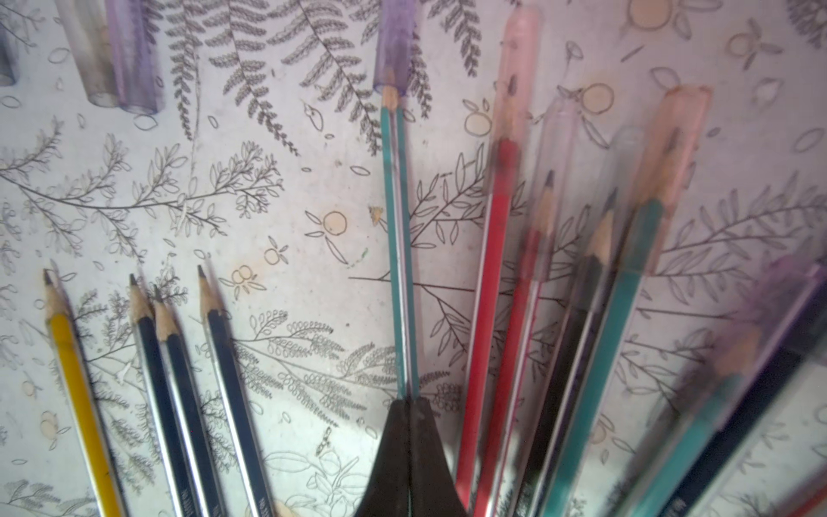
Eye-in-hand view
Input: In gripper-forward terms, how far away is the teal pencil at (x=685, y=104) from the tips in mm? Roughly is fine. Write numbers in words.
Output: Twenty-three millimetres.
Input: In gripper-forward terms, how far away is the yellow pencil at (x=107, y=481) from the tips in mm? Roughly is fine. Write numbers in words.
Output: Ten millimetres.
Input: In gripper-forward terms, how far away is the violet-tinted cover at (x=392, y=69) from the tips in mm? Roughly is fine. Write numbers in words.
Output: Forty-two millimetres.
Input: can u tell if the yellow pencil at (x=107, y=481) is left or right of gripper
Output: Left.
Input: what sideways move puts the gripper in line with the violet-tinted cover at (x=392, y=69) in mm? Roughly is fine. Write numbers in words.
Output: Six millimetres left.
